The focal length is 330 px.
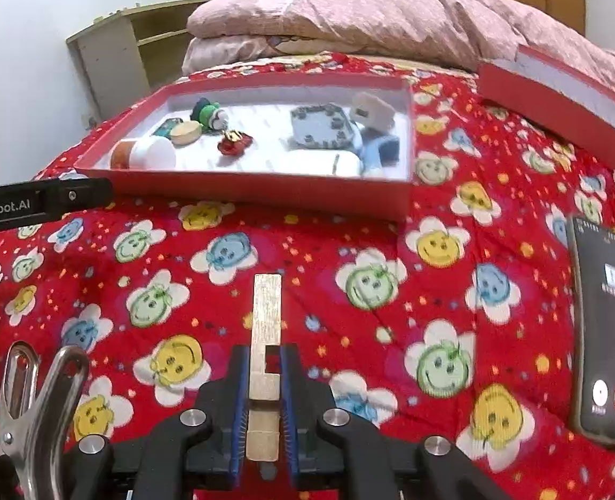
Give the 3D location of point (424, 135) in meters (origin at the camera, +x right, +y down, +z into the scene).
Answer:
(0.104, -0.100, 0.265)

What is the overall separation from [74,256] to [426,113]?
0.343 m

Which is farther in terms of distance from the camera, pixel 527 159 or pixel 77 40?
pixel 77 40

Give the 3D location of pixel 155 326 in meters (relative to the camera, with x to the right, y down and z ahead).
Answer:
(-0.083, 0.042, 0.163)

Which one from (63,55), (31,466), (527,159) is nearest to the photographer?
(31,466)

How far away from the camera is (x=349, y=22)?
2.029 ft

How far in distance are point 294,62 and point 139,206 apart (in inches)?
18.55

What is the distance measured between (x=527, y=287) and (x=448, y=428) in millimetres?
94

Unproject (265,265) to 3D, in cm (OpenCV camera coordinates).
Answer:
(-2.4, 0.9, 18.6)

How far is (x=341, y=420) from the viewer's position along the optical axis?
74 mm

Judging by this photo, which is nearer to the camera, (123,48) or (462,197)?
(462,197)

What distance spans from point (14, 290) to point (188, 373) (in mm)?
193

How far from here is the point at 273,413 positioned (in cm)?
10.1

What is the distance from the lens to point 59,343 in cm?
15.7

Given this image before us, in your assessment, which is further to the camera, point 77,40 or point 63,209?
point 77,40

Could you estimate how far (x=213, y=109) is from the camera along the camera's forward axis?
0.947ft

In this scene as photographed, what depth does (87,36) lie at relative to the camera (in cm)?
100.0

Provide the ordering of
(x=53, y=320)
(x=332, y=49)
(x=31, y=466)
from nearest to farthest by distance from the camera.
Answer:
(x=31, y=466)
(x=53, y=320)
(x=332, y=49)

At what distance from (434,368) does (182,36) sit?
208.8 cm

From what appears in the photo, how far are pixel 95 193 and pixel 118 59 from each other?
140.8cm

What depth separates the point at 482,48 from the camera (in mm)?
541

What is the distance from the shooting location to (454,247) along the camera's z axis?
18.4cm

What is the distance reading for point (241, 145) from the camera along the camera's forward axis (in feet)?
0.854
